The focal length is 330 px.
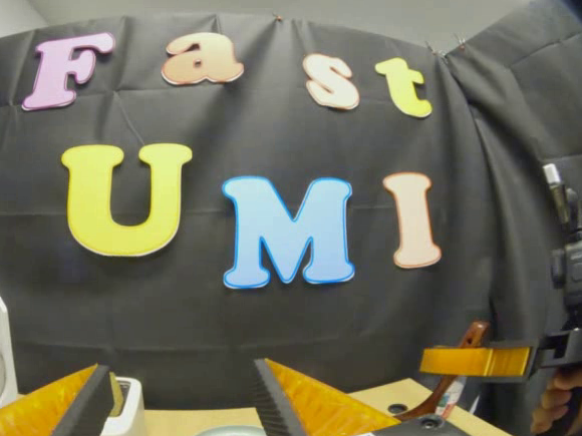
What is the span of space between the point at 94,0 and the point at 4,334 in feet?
9.198

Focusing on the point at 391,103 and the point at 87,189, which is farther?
the point at 391,103

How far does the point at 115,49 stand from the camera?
2.650ft

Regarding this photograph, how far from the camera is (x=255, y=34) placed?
3.068 feet

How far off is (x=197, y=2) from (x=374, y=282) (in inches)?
98.30

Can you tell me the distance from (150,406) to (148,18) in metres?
1.462

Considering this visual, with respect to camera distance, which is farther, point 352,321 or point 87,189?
point 352,321

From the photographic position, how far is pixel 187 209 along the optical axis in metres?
0.800

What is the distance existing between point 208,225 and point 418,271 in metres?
0.679

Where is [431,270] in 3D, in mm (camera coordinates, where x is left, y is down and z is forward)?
(-483, 181, 989)

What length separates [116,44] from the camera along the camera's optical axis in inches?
31.95

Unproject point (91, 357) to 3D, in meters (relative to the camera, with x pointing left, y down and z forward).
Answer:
(0.511, 0.445, 0.672)

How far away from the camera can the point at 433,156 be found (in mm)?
1053

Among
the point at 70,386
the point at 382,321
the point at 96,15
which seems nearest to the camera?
the point at 70,386

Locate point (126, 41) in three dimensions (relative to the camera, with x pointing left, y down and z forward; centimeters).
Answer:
(48.4, -69.3, 82.4)

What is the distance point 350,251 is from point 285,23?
894mm

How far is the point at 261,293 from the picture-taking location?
82.6 cm

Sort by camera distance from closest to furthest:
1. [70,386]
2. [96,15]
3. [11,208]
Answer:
[70,386] → [11,208] → [96,15]

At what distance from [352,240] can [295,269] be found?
196mm

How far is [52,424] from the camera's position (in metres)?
0.067

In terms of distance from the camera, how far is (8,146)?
2.173ft

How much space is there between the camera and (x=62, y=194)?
703 mm

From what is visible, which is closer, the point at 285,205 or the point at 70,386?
the point at 70,386
